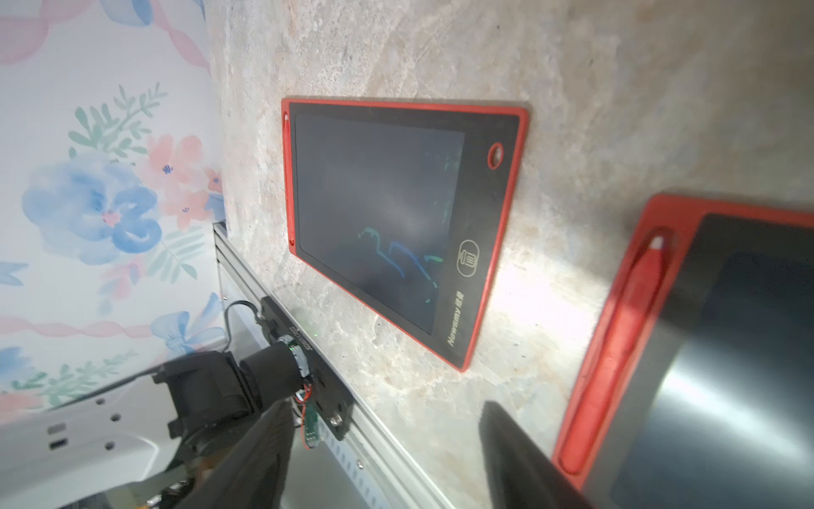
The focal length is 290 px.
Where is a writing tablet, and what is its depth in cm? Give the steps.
Position in the image: (402, 174)
Edges: (395, 325), (404, 103)
Size in pixels = √((404 - 395)² + (325 - 103)²) = 222 px
Physical size ≈ 14.6 cm
Depth = focal length · physical size / size in pixels = 290 · 14.6 / 222 = 19.1 cm
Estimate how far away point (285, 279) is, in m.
0.368
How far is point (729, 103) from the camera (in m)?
0.085
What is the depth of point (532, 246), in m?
0.135
